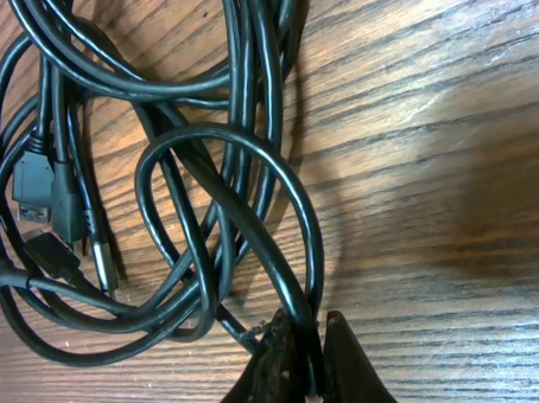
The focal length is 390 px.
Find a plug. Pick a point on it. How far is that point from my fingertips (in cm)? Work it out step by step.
Where the fingertips would meet: at (320, 328), depth ≈ 9.5 cm
Plug: at (32, 173), depth ≈ 15.9 cm
Ahead = object depth - fingertip depth = 15.9 - 9.5 = 6.4 cm
Right of the fingertips ≈ -12.0 cm
Down from the fingertips ≈ -4.1 cm
Straight-line distance = √(ahead² + right² + down²) = √(6.4² + (-12.0)² + (-4.1)²) = 14.2 cm
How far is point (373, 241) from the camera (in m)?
0.116
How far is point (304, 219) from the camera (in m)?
0.098
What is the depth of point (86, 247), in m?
0.173
